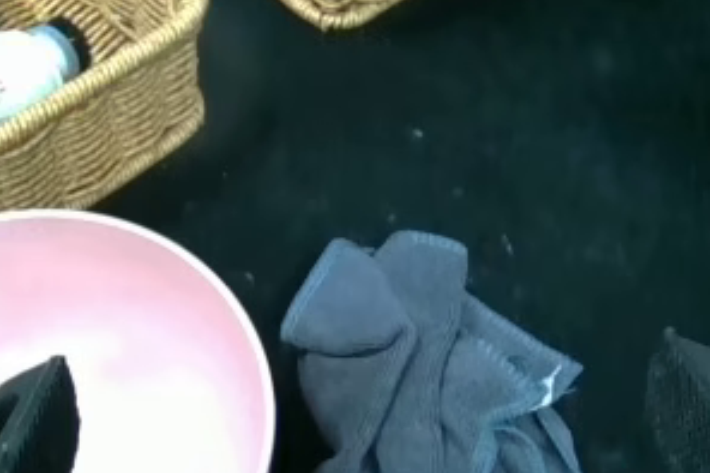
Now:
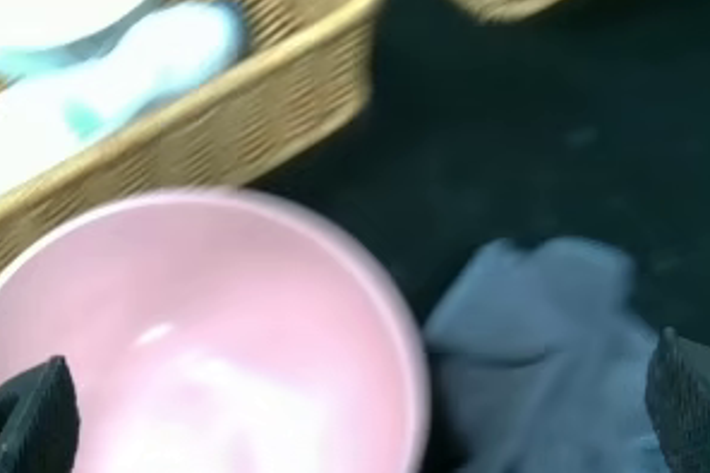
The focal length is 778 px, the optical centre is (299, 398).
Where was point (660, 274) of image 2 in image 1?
[494, 258]
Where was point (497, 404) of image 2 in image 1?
[355, 393]
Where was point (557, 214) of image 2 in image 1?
[395, 210]
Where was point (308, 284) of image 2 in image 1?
[156, 294]
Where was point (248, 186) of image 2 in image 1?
[91, 207]
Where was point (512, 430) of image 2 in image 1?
[369, 416]
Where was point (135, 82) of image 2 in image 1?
out of view
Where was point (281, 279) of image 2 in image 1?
[130, 292]
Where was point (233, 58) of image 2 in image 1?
[66, 78]
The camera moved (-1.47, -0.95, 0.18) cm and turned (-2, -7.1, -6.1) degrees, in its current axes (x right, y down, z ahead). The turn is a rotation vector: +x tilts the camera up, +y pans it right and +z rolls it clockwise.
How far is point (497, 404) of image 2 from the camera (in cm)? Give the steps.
Same point in image 1: (355, 393)
Lens distortion: small
With the camera's turn undone = (355, 393) rotated by (2, 7.1, 6.1) degrees = (455, 377)
Shift in x = 455 - 497 = -42 px
Pixels from centre = 455 - 299 = 156 px
Depth = (focal length × move right - pixels from centre × move ahead) / shift = (778 × (-1.47) - 156 × 0.18) / (-42) = (-1143.66 - 28.08) / (-42) = -1171.74 / (-42) = 27.9 cm
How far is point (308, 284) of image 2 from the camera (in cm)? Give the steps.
Same point in image 1: (156, 294)
Lens distortion: small
With the camera's turn undone = (156, 294) rotated by (2, 7.1, 6.1) degrees = (266, 258)
Shift in x = 266 - 308 = -42 px
Pixels from centre = 266 - 299 = -33 px
Depth = (focal length × move right - pixels from centre × move ahead) / shift = (778 × (-1.47) - (-33) × 0.18) / (-42) = (-1143.66 - (-5.94)) / (-42) = -1137.72 / (-42) = 27.1 cm
